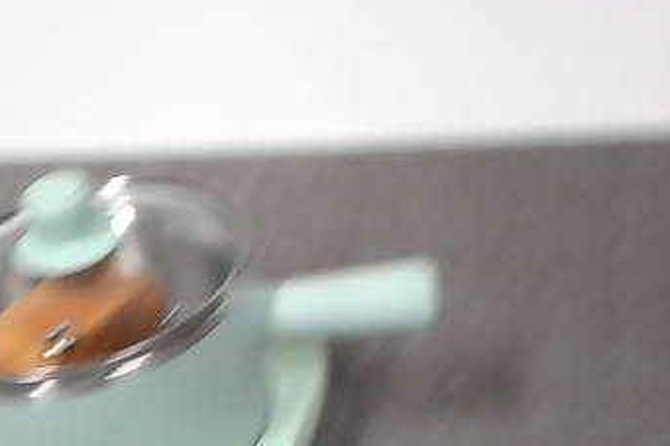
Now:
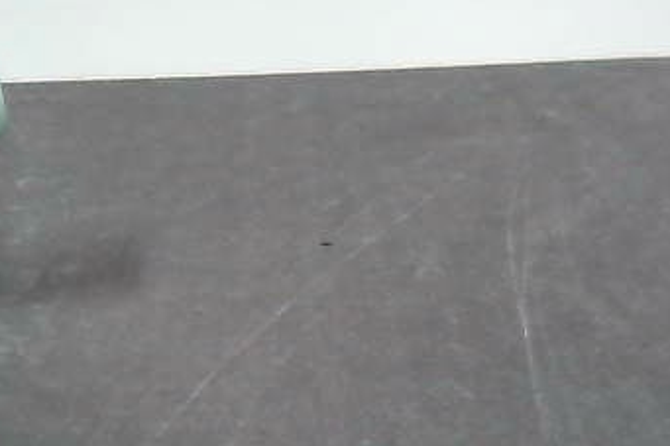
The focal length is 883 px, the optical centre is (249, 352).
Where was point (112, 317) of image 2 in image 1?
[497, 441]
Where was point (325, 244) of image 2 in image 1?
out of view
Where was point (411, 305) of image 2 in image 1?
out of view
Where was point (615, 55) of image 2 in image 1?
out of view
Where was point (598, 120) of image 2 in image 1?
out of view
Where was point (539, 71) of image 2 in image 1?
out of view
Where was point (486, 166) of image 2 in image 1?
out of view
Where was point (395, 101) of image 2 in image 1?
out of view
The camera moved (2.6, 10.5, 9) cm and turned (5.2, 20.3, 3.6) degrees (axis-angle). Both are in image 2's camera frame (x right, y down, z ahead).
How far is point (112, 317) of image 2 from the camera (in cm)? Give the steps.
In image 1: (497, 441)
Lens distortion: small
With the camera's turn undone = (497, 441) rotated by (-5.2, -20.3, -3.6) degrees = (186, 513)
Shift in y = 513 − 317 = 196 px
Pixels from centre = 513 − 352 = 161 px
Depth = (focal length × move down − pixels from centre × move ahead) ÷ shift = (883 × 10.5 − 161 × 9) ÷ 196 = (9271.5 − 1449) ÷ 196 = 7822.5 ÷ 196 = 39.9 cm
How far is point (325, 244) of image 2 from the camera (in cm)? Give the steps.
In image 1: out of view, so can't triangulate
Depth ≈ 45.6 cm
